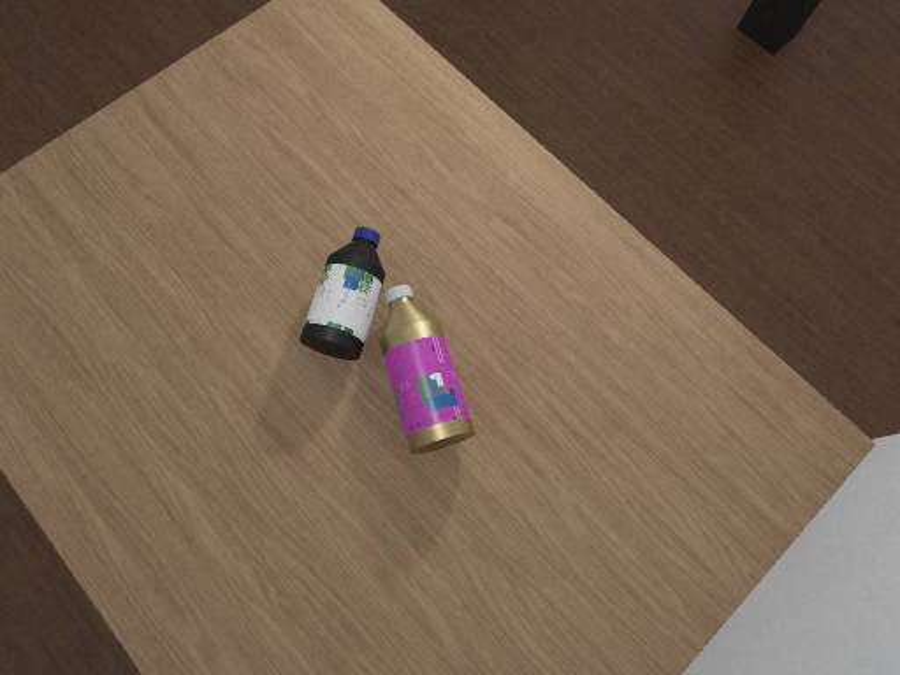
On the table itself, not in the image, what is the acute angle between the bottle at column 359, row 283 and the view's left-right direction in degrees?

76

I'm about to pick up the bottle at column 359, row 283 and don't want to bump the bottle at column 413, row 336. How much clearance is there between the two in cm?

0.6

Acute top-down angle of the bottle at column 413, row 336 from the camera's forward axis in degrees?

21

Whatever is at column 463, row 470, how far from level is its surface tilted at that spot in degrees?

0

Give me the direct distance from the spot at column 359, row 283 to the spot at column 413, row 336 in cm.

8.4

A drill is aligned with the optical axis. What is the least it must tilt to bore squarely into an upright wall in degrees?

72

